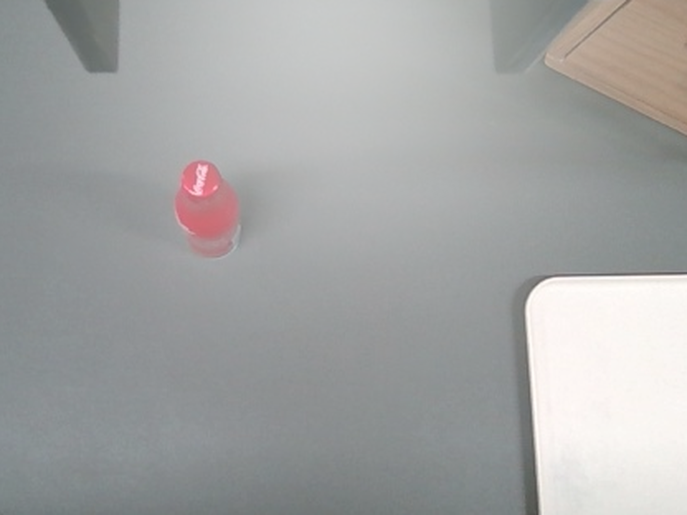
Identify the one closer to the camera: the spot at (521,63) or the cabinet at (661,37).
the spot at (521,63)
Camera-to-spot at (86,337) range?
586 mm
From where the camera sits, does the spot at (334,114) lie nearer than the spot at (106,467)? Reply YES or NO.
NO
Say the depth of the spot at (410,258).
642 mm
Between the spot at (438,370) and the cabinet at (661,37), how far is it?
355 mm
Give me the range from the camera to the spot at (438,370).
626 mm
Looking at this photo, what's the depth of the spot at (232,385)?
597 mm
